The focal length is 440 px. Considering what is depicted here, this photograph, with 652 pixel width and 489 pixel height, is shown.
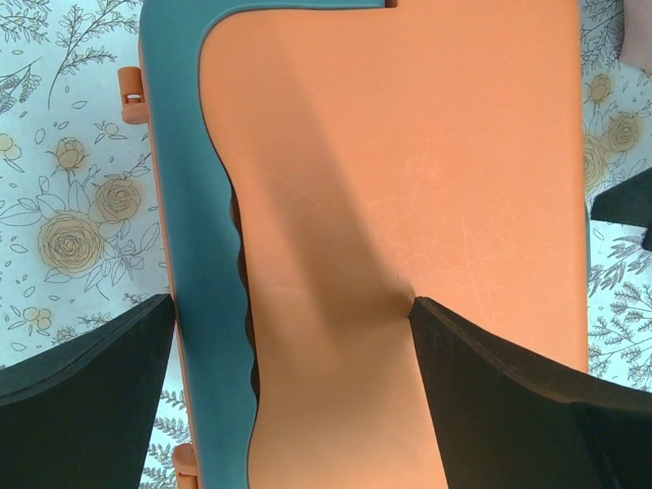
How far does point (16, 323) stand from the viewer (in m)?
0.263

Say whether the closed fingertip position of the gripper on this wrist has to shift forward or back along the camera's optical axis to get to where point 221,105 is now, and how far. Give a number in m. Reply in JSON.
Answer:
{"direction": "back", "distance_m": 0.018}

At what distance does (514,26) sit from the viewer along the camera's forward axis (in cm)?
15.1

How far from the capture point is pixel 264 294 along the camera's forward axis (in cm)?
13.9

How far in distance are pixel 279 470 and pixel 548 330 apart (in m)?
0.108

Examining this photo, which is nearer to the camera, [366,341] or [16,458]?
[16,458]

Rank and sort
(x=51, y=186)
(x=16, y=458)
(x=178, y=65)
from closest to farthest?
(x=16, y=458), (x=178, y=65), (x=51, y=186)

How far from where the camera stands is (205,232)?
0.133m

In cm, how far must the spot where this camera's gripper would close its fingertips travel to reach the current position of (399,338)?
3.8

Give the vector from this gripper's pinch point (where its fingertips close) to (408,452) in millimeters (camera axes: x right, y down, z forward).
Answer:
(39, 52, 5)

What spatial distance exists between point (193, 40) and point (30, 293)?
22.1cm

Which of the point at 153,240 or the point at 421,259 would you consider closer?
the point at 421,259

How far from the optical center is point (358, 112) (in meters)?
0.141

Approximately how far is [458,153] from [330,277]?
60 millimetres

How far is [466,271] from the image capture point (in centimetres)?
15.4

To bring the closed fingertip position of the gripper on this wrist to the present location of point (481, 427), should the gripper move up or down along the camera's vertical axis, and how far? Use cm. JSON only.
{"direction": "down", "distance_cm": 1.8}

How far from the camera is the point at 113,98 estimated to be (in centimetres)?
26.5

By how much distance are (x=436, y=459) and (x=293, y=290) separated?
80mm

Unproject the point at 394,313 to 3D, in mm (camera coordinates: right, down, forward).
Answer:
(23, 23, 149)

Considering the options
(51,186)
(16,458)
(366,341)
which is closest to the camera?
(16,458)

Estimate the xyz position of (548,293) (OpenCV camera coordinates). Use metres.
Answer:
(0.080, 0.018, 0.162)

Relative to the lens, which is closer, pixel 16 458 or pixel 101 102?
pixel 16 458

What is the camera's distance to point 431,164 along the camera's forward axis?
14.8 cm

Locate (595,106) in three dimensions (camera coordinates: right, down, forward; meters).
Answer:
(0.201, -0.103, 0.338)

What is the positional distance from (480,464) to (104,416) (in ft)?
0.270

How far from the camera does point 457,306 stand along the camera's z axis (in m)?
0.154

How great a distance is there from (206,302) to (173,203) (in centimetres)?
3.2
